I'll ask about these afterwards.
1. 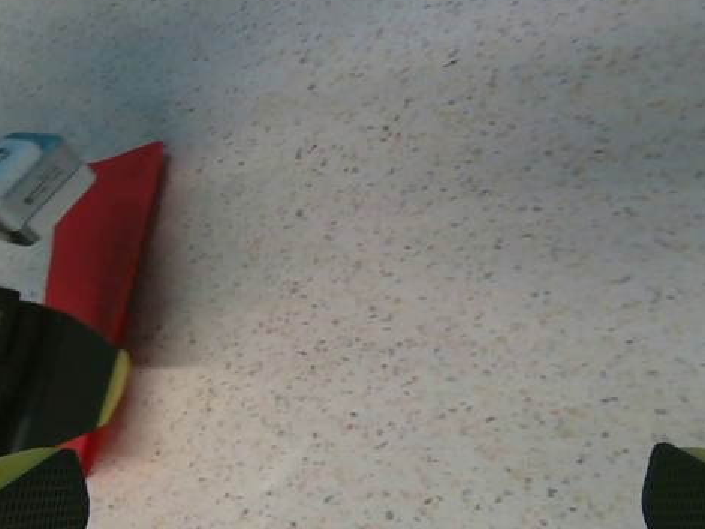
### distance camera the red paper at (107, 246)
~342 mm

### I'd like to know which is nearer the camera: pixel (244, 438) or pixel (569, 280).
Pixel (569, 280)

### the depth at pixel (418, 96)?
~278 mm

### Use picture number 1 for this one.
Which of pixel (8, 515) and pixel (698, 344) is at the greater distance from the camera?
Pixel (698, 344)

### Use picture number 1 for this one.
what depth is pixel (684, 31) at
~234 mm

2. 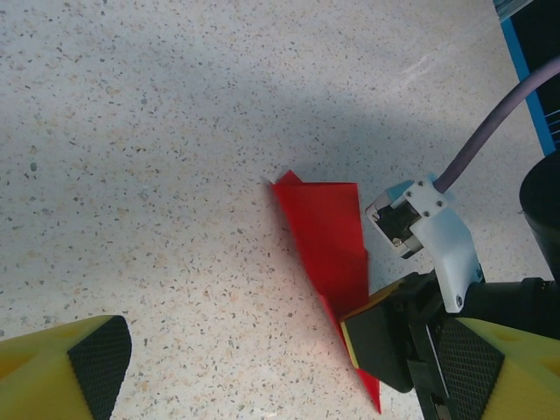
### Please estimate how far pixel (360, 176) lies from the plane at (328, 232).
~82 mm

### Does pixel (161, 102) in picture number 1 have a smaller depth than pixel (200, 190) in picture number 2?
Nope

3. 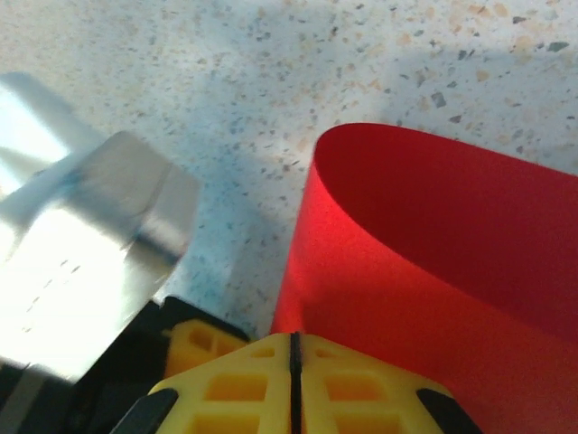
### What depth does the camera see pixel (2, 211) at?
~61 mm

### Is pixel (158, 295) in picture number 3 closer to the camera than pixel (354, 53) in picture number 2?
Yep

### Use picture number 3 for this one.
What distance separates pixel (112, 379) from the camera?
~106 mm

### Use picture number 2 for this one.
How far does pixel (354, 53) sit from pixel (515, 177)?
~318 mm

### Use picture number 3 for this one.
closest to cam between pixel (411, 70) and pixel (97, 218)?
Pixel (97, 218)

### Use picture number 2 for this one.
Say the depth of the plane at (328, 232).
~288 mm

